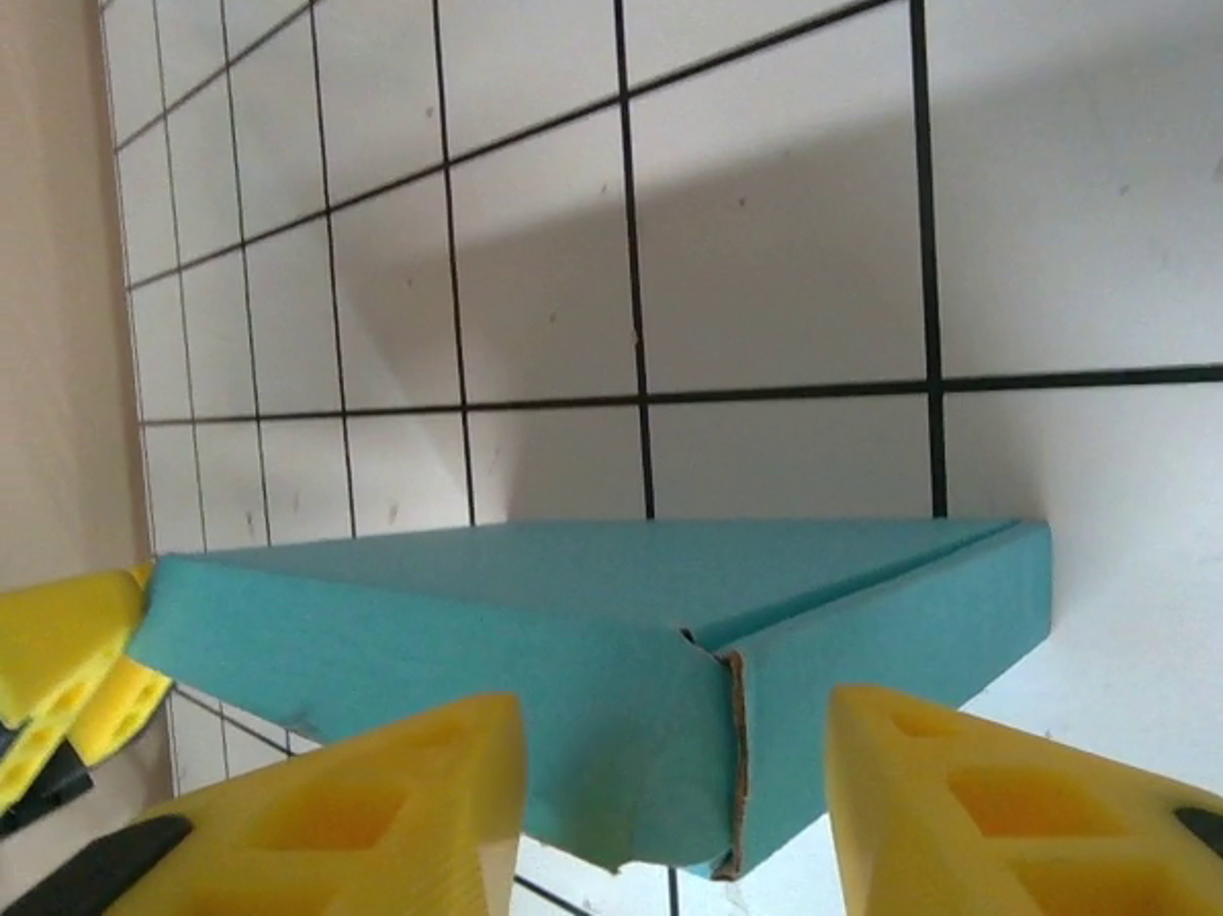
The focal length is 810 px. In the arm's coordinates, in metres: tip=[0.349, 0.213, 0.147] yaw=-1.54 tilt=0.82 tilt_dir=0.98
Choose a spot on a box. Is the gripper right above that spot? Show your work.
Box: at (512, 651)
Spot straight below the gripper: (704, 716)
Error right in the image ≈ -0.032 m
Error up in the image ≈ 0.003 m
Image right, in the arm's axes = (cos(yaw), sin(yaw)) = (cos(-1.54), sin(-1.54)) = (0.031, -1.000)
Image up, in the arm's axes = (-sin(yaw), cos(yaw)) = (1.000, 0.031)
Move = error right × image right + error up × image up = -0.032 × (0.031, -1.000) + 0.003 × (1.000, 0.031) = (0.002, 0.032) m
Goal = tip + move = (0.349, 0.213) + (0.002, 0.032) = (0.351, 0.245) m
Distance to move = √(0.002² + 0.032²) = 0.032 m
Lined up (within 0.02 m)? 0.032 ≥ 0.02, so no
